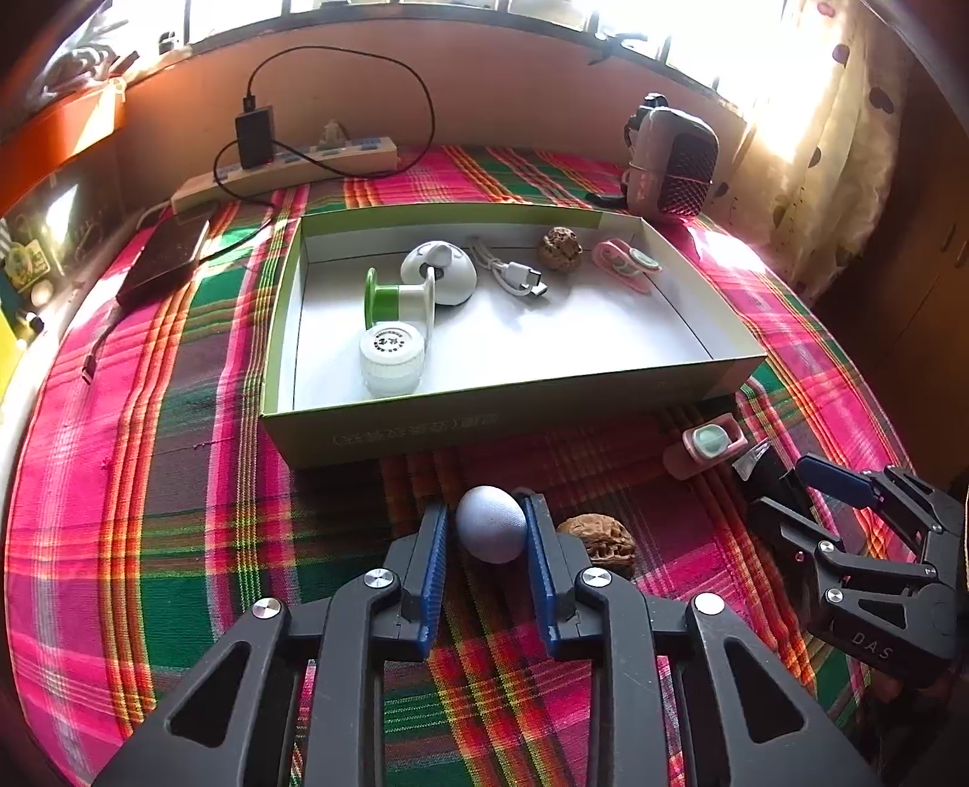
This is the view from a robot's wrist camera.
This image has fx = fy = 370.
Someone faces the lens and wants the white jar. Starting from the walnut, which way should they reach, their left or right?
Right
If the walnut rolls and bumps the green-and-white spool, does the green-and-white spool get pushed right or left as the camera sees it?
Left
Would the pale blue egg-shaped ball lead if the pale blue egg-shaped ball and the green-and-white spool got reeled in toward the camera together?
Yes
